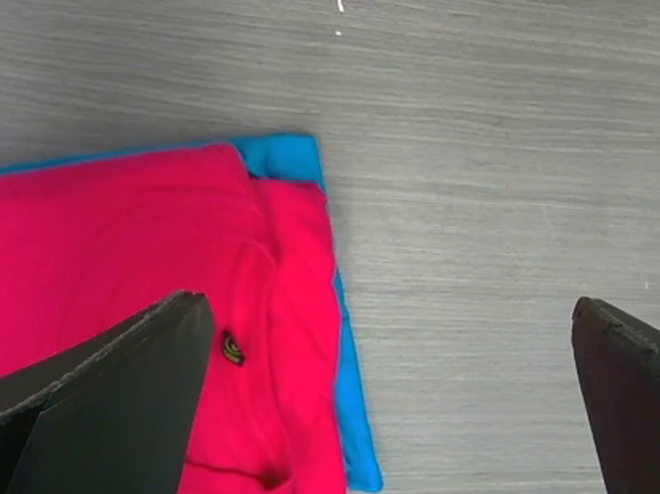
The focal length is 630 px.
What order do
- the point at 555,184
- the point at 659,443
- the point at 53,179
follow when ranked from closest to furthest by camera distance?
the point at 659,443, the point at 53,179, the point at 555,184

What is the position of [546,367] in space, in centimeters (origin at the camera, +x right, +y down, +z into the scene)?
(14.7, 8.2, 41.5)

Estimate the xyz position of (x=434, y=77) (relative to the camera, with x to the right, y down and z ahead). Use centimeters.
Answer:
(6.5, -10.5, 38.0)

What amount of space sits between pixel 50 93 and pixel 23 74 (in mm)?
17

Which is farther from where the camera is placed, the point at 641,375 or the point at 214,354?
the point at 214,354

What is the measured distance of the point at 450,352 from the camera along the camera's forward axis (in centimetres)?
40.8

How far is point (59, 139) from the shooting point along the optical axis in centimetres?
37.2

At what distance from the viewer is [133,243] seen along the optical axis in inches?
13.59

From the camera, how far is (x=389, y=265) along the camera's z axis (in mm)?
397

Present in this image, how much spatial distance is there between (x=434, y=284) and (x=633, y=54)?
20.0 cm

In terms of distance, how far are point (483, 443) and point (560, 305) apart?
0.108 meters

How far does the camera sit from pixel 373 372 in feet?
1.334

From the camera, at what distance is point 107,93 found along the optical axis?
1.214 feet

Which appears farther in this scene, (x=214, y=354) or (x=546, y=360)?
(x=546, y=360)

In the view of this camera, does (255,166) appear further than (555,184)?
No

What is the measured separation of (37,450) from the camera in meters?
0.083

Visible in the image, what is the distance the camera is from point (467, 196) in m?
0.393

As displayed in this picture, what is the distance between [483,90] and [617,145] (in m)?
0.100

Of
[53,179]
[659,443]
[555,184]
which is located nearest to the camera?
[659,443]

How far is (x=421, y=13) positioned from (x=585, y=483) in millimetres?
342

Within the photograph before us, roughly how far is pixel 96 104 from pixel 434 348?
0.252 m

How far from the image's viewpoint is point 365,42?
37.4cm

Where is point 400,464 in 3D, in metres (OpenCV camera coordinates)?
(0.048, 0.145, 0.418)
